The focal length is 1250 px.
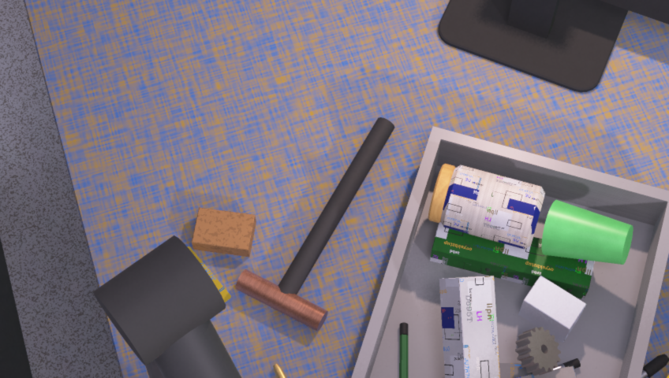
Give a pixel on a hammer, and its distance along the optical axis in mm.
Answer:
(317, 239), 1484 mm

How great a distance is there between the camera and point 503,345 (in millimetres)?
1449

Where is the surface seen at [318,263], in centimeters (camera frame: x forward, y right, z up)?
(149.8, -1.9, -9.0)

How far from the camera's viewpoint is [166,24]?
1.643m

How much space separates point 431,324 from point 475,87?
0.326 meters

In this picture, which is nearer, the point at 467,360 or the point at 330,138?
the point at 467,360

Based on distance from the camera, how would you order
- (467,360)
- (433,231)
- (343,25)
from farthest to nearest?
(343,25)
(433,231)
(467,360)

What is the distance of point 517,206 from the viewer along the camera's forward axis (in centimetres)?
140.1

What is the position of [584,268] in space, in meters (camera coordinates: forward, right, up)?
(1.447, 0.290, -0.093)

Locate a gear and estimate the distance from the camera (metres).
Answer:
(538, 351), 1.366 metres

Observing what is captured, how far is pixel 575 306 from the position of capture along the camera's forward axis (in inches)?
55.67

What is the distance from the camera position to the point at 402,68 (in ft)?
5.282

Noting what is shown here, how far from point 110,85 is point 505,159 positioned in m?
0.517

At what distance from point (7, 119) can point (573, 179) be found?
1458mm

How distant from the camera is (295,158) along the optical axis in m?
1.557

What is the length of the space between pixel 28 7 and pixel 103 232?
1.145 ft

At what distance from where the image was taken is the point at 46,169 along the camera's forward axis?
8.249 feet

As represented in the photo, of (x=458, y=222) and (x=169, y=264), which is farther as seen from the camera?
(x=458, y=222)

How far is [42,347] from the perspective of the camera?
92.80 inches
